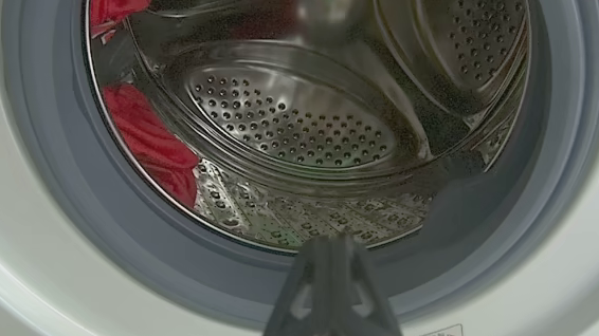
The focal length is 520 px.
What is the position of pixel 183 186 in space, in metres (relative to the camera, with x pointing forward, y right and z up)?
(0.508, -0.110, -0.019)

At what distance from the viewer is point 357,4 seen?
2.138 ft

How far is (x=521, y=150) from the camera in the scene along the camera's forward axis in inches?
12.75

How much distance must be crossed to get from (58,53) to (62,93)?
0.086 ft

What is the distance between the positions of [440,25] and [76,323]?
0.508 metres

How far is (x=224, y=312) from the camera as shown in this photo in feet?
1.278

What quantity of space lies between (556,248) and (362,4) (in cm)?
41.4

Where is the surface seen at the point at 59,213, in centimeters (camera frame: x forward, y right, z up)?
(36.9, -16.3, -3.2)

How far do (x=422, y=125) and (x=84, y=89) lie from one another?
17.86 inches

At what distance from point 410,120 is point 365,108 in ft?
0.208

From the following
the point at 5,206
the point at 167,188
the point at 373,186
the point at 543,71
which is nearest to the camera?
the point at 543,71

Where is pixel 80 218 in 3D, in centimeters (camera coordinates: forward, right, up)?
(36.4, -14.7, -3.5)

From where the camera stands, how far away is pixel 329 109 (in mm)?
722

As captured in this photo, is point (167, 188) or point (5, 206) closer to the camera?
point (5, 206)

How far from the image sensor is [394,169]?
74.7 centimetres

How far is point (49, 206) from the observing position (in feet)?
1.204

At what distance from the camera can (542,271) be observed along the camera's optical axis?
0.342 m

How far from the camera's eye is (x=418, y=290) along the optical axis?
1.184 ft

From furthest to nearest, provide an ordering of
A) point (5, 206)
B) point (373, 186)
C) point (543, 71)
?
1. point (373, 186)
2. point (5, 206)
3. point (543, 71)

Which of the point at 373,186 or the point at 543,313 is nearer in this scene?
the point at 543,313

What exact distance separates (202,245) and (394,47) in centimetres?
37.8

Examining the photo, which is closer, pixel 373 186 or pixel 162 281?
pixel 162 281

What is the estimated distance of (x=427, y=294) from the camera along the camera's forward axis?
14.22 inches
